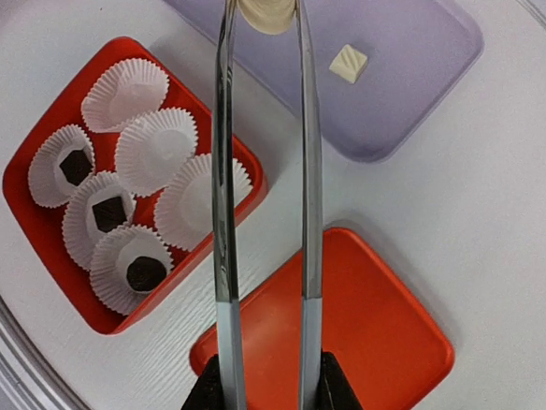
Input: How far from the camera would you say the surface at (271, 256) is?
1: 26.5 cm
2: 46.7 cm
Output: 1
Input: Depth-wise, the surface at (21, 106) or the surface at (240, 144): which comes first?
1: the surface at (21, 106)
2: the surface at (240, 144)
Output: 2
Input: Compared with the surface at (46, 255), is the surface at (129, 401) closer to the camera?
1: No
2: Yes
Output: 1
